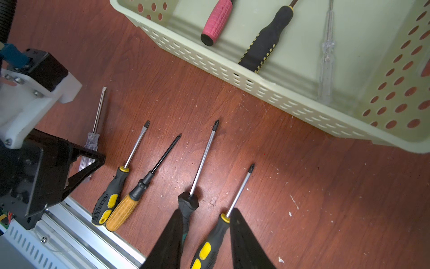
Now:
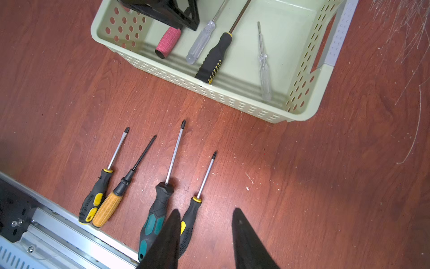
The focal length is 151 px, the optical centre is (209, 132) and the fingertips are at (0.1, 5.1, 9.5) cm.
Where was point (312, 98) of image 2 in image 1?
out of view
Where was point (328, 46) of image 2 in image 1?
out of view
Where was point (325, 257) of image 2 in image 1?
out of view
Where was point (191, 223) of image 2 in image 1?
[217, 245]
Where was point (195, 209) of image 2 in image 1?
[223, 230]
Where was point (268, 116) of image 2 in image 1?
[338, 130]
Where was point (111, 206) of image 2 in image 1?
[127, 211]
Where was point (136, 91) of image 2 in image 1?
[159, 78]
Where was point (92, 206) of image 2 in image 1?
[106, 208]
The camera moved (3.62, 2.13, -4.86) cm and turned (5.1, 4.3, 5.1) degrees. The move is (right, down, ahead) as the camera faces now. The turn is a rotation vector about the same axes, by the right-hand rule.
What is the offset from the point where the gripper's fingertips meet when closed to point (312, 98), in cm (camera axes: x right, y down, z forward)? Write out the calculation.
Match in image 1: out of view, so can't triangulate
Depth ≈ 15.8 cm
Right of the camera ≈ 10.9 cm
Down from the camera ≈ -3.3 cm
Offset = (right, down, depth) − fingertips = (10.9, -3.3, 15.8) − (0.1, 5.1, 9.5) = (10.8, -8.4, 6.3) cm
Between the fingers? no
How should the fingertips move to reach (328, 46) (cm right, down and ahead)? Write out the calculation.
Match in image 1: out of view, so can't triangulate
Depth ≈ 16.4 cm
Right of the camera ≈ 13.1 cm
Down from the camera ≈ -8.8 cm
Offset = (right, down, depth) − fingertips = (13.1, -8.8, 16.4) − (0.1, 5.1, 9.5) = (13.0, -13.9, 6.9) cm
Between the fingers? no
